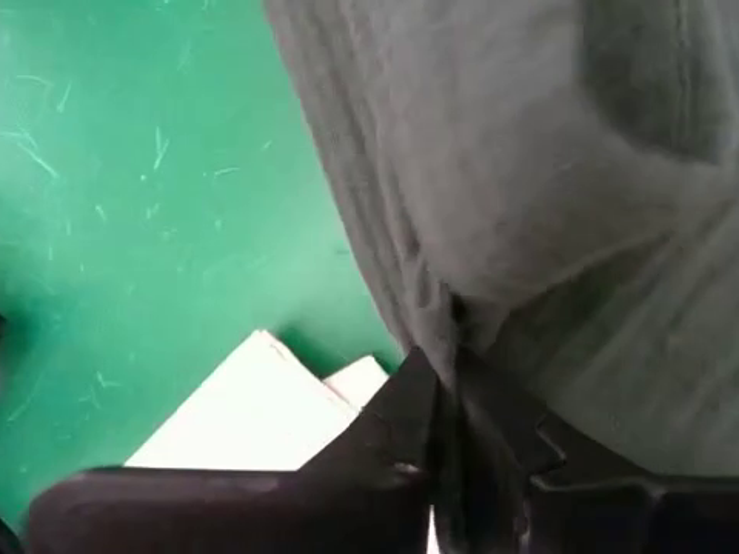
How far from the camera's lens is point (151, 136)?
0.192 m

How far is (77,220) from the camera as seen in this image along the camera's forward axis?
20.7 centimetres

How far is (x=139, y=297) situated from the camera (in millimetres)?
203

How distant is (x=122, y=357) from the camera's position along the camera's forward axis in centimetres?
20.9

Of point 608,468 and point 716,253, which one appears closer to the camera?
point 608,468

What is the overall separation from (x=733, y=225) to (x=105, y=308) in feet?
0.736

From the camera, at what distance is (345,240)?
17.4 centimetres

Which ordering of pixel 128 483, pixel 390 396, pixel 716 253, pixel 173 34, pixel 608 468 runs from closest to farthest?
1. pixel 128 483
2. pixel 608 468
3. pixel 390 396
4. pixel 716 253
5. pixel 173 34

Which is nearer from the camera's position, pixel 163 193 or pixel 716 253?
pixel 716 253

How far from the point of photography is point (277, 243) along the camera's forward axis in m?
0.181

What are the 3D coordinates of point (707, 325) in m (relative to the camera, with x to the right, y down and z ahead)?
(0.093, 0.013, 0.134)

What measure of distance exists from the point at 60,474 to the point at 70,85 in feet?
0.558

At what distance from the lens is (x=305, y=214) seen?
177 millimetres

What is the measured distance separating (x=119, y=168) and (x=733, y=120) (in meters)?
0.207

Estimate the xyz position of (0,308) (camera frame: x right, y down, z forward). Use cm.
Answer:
(-16.7, 1.4, 22.6)

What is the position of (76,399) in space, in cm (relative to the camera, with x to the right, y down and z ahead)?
(-12.9, 5.4, 21.9)

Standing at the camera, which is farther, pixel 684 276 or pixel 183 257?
pixel 183 257

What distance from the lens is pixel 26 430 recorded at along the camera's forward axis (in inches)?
9.09

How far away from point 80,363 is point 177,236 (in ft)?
0.253

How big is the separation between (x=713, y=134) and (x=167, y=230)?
0.183 meters

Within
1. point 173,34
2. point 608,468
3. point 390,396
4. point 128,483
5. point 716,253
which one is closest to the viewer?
point 128,483

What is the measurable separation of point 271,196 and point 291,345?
5.5cm

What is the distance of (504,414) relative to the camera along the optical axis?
0.071 m
